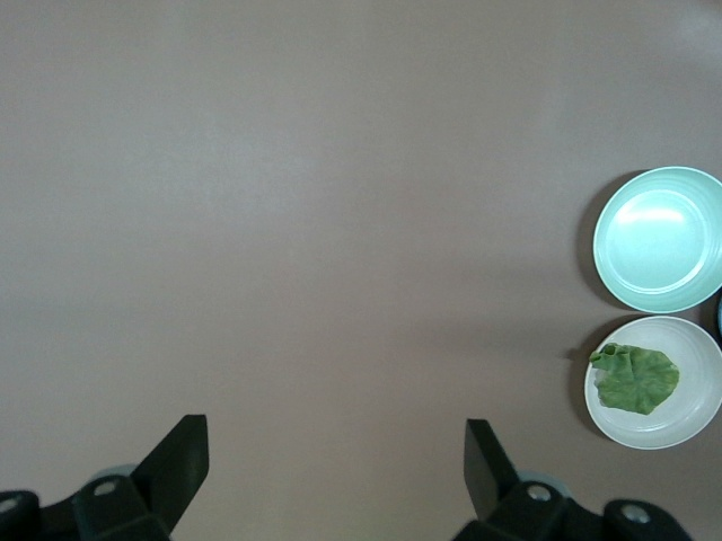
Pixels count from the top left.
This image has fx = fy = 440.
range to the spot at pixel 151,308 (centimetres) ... 62.4
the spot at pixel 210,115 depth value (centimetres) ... 58.9
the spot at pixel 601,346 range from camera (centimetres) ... 60.5
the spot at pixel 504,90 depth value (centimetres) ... 57.9
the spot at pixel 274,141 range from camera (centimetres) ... 59.3
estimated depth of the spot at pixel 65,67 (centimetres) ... 58.2
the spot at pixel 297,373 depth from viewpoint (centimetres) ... 63.3
